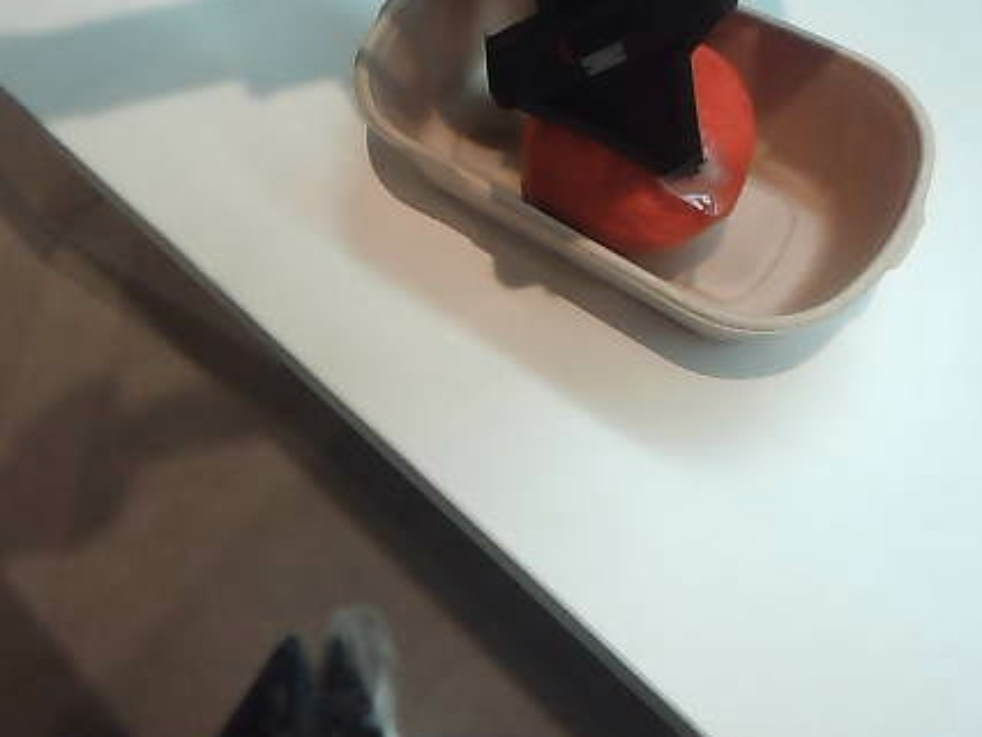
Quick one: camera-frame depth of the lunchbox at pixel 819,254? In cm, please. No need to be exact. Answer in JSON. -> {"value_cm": 36}
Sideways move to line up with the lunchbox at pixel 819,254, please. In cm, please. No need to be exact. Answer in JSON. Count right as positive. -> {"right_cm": 14}
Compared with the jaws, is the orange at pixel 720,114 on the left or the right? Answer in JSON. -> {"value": "right"}
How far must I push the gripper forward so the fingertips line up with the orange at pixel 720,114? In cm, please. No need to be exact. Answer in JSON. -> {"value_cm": 25}
